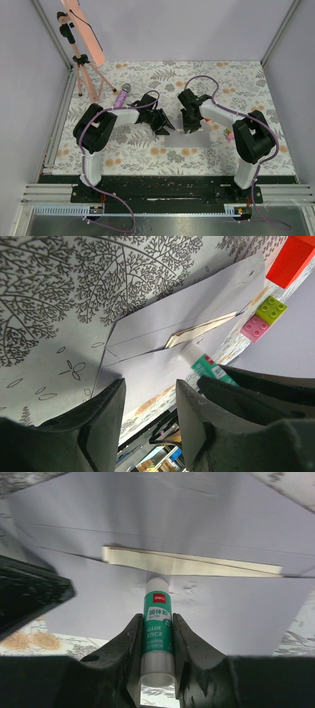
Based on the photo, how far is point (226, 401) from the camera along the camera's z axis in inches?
6.99

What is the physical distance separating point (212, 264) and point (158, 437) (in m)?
0.414

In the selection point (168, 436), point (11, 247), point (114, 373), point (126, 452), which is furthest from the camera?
point (168, 436)

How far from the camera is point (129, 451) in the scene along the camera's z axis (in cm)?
41.3

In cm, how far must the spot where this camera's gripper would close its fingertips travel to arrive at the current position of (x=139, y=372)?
1.8

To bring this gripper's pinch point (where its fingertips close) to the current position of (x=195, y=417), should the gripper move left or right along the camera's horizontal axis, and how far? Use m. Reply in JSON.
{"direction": "right", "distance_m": 0.021}

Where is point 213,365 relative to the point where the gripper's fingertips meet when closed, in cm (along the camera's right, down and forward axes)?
(5.7, -0.9, 4.2)

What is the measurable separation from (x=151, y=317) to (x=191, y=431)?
6.4cm

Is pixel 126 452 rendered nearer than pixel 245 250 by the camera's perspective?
No

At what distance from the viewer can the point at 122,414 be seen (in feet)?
0.436

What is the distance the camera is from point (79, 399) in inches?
4.98

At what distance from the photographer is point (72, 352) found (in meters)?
0.092

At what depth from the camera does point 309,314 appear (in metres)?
0.557

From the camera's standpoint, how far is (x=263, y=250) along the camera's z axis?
17.3 centimetres

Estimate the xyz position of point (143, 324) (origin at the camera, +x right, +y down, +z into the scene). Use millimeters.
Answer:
(-8, -16, 118)

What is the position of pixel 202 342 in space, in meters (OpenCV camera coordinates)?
(0.049, -0.013, 0.232)

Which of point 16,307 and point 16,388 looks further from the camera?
point 16,388

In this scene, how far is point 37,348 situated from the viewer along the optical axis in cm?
7.7

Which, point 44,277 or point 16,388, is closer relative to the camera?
point 44,277

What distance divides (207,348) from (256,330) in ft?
0.417

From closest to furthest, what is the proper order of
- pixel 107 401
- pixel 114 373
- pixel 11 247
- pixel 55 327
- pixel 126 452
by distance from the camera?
pixel 11 247 → pixel 55 327 → pixel 107 401 → pixel 114 373 → pixel 126 452

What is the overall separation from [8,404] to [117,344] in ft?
0.184

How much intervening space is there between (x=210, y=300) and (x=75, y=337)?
112 millimetres

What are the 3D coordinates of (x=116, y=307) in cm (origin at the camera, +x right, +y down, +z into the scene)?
(-1.8, -2.1, 9.2)

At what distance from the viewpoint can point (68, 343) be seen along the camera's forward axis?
87 mm

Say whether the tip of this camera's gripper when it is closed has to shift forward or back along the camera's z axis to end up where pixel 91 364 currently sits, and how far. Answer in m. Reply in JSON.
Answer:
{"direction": "back", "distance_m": 0.039}

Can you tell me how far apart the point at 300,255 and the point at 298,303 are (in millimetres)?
434
